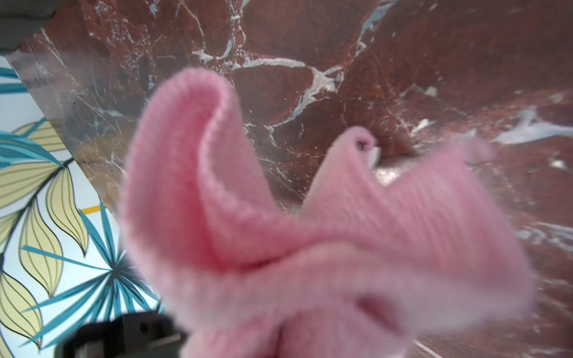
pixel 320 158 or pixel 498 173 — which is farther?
pixel 320 158

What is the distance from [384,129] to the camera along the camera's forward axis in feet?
0.36

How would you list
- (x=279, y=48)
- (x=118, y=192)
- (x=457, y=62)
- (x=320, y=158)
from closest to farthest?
(x=457, y=62), (x=279, y=48), (x=320, y=158), (x=118, y=192)

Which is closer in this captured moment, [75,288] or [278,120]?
[278,120]

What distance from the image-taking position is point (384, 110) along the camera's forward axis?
4.18 inches

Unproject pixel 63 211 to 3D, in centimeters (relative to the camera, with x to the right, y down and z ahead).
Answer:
(-54.2, 7.3, 47.8)

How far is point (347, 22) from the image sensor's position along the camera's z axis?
0.10 m

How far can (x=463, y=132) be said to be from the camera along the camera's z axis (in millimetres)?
95

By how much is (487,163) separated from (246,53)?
0.463 feet

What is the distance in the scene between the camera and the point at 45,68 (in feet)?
0.92

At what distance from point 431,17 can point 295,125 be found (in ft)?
0.26

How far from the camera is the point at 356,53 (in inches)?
3.93

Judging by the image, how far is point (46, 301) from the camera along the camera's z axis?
1.531ft

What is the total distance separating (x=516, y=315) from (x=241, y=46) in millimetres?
229

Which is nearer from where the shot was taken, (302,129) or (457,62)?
(457,62)

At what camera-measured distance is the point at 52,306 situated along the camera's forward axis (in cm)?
47.6

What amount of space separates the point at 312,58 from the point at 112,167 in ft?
1.25

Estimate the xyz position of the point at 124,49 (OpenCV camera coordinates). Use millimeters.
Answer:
(-149, -111, 179)

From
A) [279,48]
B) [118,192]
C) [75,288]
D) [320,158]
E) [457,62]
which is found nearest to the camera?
[457,62]

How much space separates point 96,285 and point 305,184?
2.358ft

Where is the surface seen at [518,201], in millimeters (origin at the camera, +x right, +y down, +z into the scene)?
(110, 10, 98)

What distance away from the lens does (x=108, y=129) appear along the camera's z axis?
0.27m

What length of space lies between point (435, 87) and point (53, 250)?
753 millimetres
